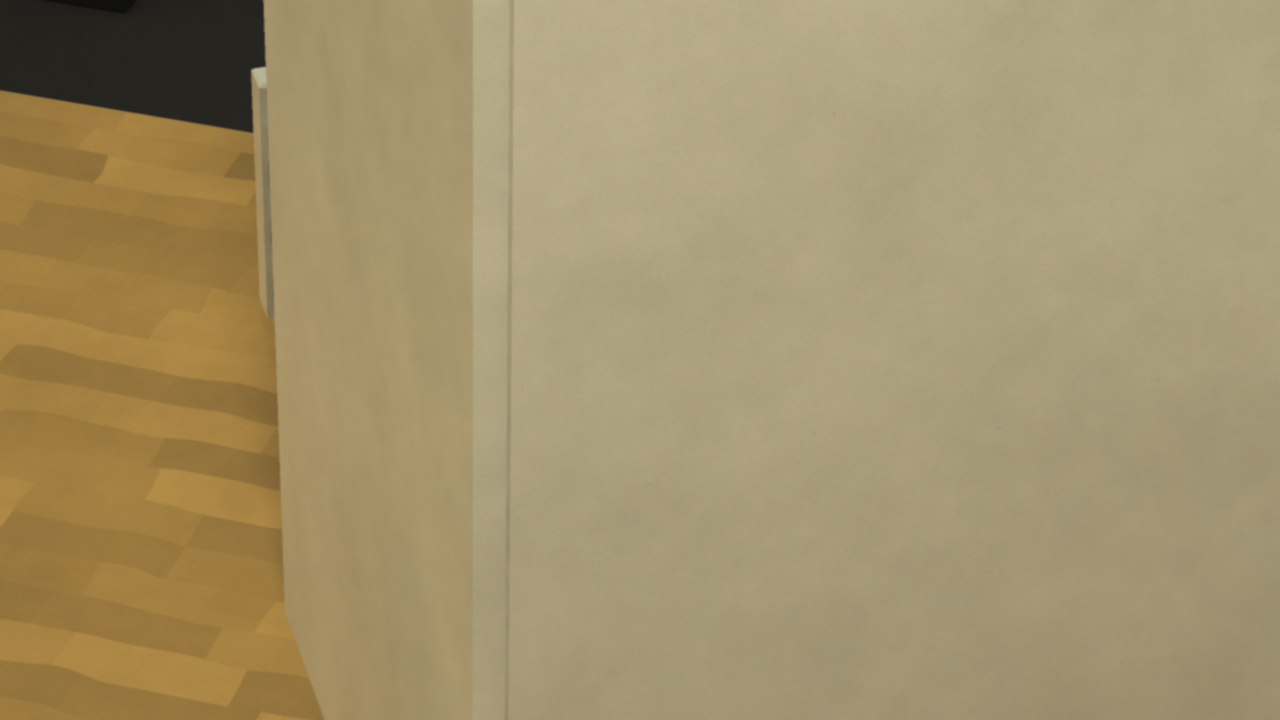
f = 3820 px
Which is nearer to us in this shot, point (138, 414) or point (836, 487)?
point (836, 487)

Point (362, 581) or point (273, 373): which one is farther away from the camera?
point (273, 373)

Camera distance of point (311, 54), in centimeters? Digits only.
100

